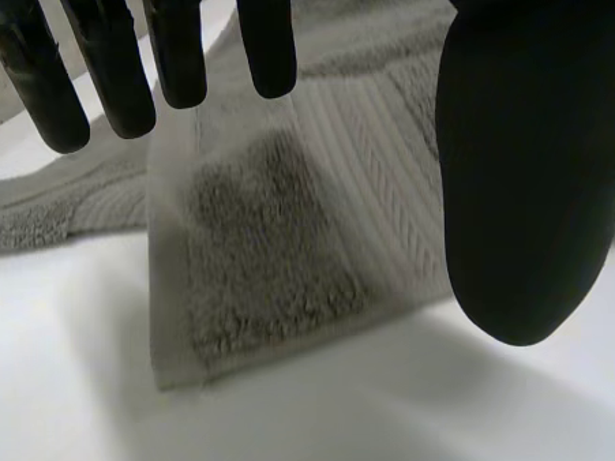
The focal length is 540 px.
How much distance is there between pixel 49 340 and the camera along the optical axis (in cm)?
19.9

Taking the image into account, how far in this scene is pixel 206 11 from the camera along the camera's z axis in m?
0.623

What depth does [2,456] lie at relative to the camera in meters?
0.163

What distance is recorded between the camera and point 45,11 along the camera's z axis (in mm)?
575

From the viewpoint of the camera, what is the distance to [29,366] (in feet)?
0.627
